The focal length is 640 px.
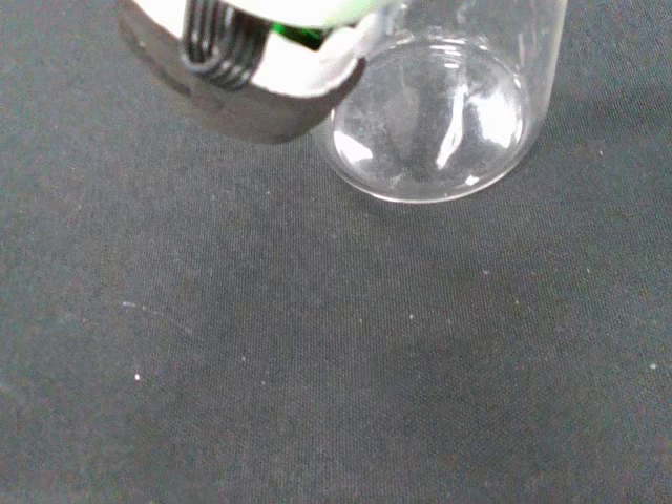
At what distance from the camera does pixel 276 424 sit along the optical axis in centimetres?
14.3

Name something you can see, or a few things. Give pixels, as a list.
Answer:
- beaker (442, 116)

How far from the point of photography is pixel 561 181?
0.539 ft

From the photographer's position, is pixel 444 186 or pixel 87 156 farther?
pixel 87 156

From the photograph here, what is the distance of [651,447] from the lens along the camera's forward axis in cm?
13.1

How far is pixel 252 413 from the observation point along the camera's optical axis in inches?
5.70

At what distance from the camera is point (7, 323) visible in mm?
164

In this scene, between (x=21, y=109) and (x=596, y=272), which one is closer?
(x=596, y=272)

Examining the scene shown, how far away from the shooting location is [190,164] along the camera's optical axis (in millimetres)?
183

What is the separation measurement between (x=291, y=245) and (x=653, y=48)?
0.116 meters

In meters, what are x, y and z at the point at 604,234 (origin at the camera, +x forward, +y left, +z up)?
(0.155, -0.064, 0.004)

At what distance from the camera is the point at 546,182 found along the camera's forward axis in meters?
0.165

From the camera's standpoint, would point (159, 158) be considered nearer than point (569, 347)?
No

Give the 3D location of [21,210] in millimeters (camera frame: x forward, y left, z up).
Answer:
(182, 89, 12)

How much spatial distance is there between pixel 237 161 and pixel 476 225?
0.069 m

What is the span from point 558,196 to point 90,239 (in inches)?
4.84

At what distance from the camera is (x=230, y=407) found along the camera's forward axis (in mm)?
146

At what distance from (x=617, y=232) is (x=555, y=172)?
0.022 meters
